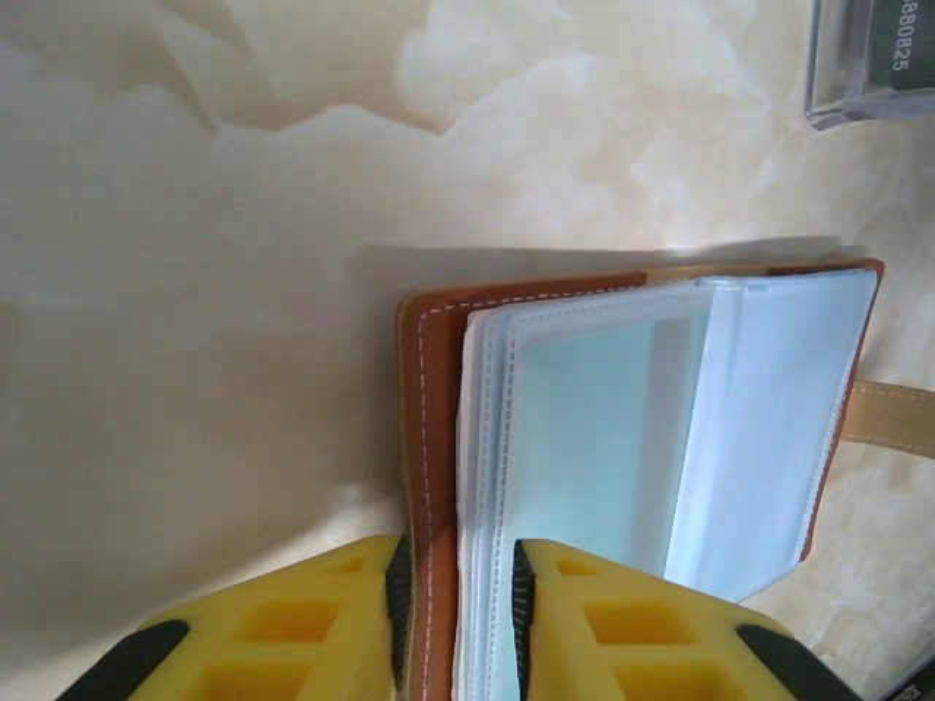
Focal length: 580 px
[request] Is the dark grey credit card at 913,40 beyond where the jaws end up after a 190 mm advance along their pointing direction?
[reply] No.
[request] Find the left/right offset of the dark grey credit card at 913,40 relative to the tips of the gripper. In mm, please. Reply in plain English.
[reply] That's 104 mm to the right.
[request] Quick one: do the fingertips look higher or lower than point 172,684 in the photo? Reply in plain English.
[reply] The fingertips are higher in the photo.
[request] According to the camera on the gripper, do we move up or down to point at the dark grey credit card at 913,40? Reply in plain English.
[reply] It has to go up to point at the dark grey credit card at 913,40.
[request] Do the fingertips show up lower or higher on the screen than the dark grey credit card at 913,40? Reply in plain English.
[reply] The fingertips are lower in the image.
